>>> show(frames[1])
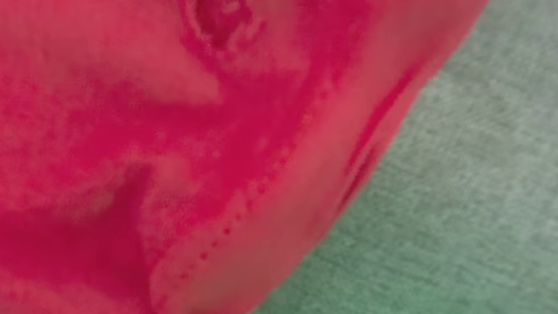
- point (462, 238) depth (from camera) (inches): 3.5
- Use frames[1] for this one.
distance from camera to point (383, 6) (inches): 3.1
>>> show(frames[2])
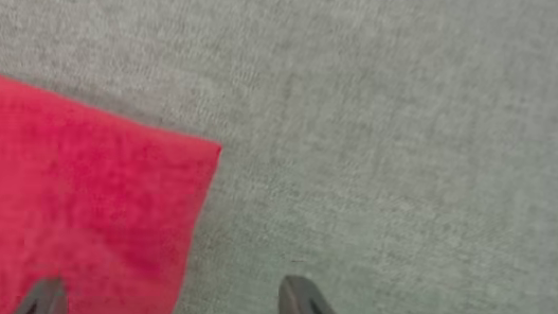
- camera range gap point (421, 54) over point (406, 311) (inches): 0.9
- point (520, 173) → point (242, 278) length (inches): 3.4
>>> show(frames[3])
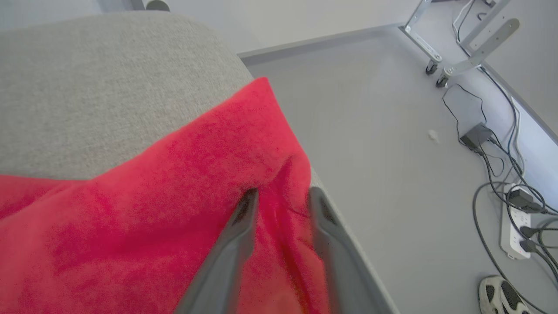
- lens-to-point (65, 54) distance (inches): 7.6
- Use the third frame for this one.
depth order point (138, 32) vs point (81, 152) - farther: point (138, 32)
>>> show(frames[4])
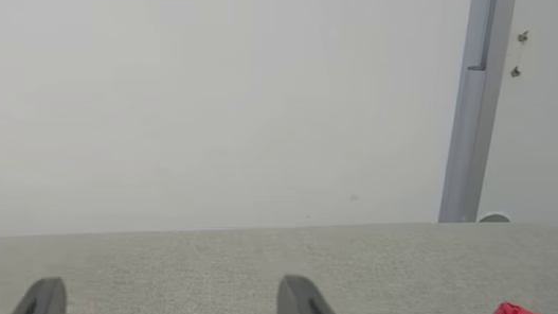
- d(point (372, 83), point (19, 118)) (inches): 16.3
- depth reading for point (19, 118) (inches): 23.1
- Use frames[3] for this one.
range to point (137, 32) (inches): 7.9
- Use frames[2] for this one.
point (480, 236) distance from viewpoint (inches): 6.3
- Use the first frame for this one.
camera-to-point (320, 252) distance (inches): 3.4
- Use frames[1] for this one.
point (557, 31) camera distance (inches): 3.6
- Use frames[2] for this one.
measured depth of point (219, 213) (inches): 5.8
